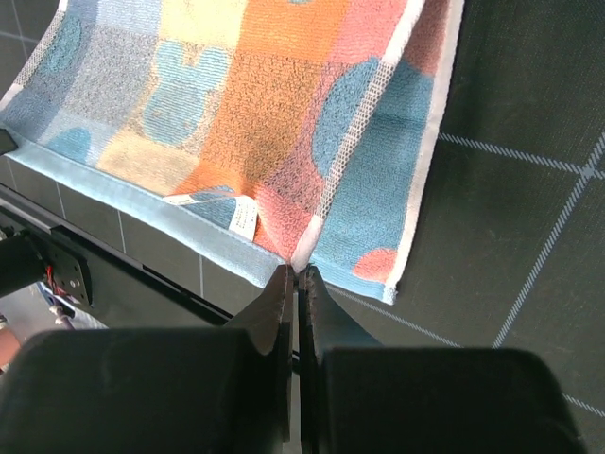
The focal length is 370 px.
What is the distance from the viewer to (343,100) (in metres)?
0.14

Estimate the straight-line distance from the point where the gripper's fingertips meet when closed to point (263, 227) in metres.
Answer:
0.02

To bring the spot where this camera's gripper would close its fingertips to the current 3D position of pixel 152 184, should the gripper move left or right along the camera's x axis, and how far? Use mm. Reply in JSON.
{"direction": "left", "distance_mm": 80}

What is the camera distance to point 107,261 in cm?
38.5

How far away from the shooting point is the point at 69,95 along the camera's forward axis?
23.7 cm

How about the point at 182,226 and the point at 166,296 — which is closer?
the point at 182,226

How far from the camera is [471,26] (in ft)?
0.47

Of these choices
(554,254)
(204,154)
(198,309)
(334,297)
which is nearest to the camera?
(554,254)

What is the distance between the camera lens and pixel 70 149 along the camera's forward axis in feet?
0.75

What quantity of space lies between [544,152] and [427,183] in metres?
0.05

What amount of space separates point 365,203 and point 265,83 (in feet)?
0.26

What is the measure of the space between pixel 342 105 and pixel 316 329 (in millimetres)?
95

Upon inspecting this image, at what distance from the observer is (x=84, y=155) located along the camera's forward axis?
22.4cm

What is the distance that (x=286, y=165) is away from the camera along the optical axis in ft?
0.53

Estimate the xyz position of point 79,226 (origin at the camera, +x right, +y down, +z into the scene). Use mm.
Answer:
(-241, 0, 395)

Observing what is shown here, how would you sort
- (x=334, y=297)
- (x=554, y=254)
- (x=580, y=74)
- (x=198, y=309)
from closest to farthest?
(x=580, y=74)
(x=554, y=254)
(x=334, y=297)
(x=198, y=309)

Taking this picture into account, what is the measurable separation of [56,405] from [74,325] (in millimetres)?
566

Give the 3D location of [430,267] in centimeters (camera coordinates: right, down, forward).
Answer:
(6.6, 2.1, 19.3)

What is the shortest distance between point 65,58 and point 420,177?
238 mm

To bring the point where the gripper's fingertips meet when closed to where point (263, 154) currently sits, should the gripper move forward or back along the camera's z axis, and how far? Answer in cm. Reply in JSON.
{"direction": "forward", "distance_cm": 2.5}

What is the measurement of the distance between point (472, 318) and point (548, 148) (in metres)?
0.09

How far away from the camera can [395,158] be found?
0.585 ft

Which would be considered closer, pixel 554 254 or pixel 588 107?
pixel 588 107

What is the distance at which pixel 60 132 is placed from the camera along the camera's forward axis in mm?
233

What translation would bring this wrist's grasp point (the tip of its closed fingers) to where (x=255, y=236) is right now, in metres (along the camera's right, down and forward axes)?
(-0.018, -0.014, 0.010)

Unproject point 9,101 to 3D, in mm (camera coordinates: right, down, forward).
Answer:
(-199, -84, 248)

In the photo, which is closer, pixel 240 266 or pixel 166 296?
pixel 240 266
